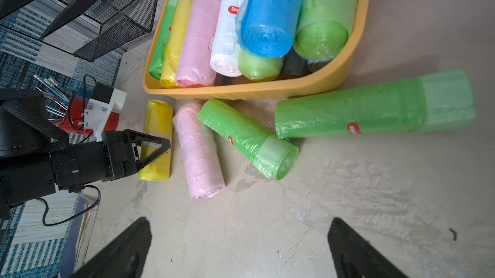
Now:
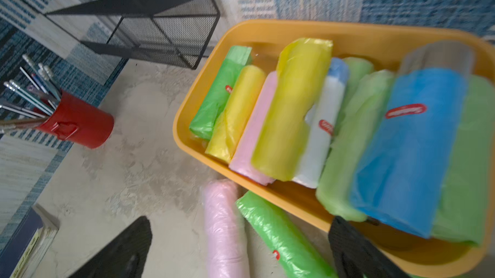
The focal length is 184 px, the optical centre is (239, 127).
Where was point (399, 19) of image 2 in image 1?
out of view
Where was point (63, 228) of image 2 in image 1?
[102, 201]
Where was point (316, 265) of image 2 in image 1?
[258, 132]
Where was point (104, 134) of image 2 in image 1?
[114, 123]
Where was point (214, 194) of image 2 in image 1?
[180, 117]
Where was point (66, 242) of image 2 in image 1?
[105, 209]
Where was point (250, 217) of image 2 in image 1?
[208, 121]
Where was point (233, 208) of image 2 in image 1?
[196, 122]
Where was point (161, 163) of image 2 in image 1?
hidden
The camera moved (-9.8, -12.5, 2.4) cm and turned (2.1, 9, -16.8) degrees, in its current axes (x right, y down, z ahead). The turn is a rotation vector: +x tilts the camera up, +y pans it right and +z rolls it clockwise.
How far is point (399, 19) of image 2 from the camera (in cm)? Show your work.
Same point in image 1: out of view, so can't triangulate
Depth by eye ≈ 25.5 cm
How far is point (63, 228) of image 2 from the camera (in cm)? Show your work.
Same point in image 1: (102, 201)
Lens distortion: small, but non-square pixels can throw off triangulation
Depth by eye ≈ 38.8 cm
